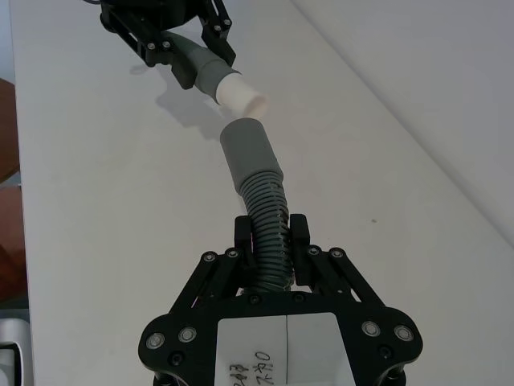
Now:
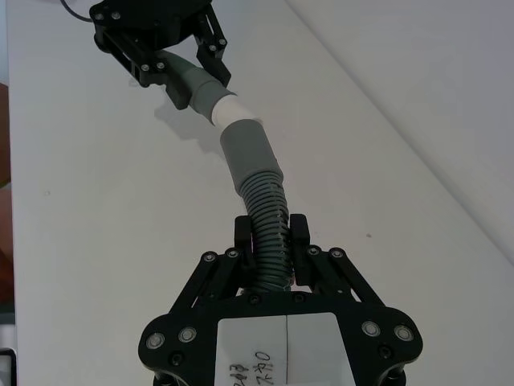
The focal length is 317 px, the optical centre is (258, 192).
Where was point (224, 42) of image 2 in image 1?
[229, 22]
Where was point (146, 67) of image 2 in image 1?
[152, 45]
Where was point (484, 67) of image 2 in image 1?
[483, 57]
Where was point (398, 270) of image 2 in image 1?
[400, 255]
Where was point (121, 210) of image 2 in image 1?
[125, 194]
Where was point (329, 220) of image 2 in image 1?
[331, 206]
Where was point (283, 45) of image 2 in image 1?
[284, 38]
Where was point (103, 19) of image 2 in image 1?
out of view
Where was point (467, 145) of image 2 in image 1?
[466, 134]
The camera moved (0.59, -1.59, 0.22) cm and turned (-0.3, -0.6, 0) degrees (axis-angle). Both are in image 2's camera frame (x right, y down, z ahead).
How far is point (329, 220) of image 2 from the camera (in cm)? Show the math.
Match in image 1: (331, 206)
Lens distortion: small
With the camera's turn undone = (331, 206) rotated by (0.3, 0.6, 0) degrees = (334, 204)
Parallax in y = 204 − 220 = -16 px
Pixels from centre = 204 − 192 = 12 px
Depth = (focal length × move down − pixels from centre × move ahead) ÷ parallax = (317 × (-1.59) − 12 × 0.22) ÷ (-16) = (-504.03 − 2.64) ÷ (-16) = -506.67 ÷ (-16) = 31.7 cm
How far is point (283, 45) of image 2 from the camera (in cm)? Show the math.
Match in image 1: (284, 38)
Lens distortion: small
With the camera's turn undone = (284, 38) rotated by (0.3, 0.6, 0) degrees = (287, 36)
Parallax in y = 36 − 45 = -9 px, too small to triangulate
Depth ≈ 47.9 cm
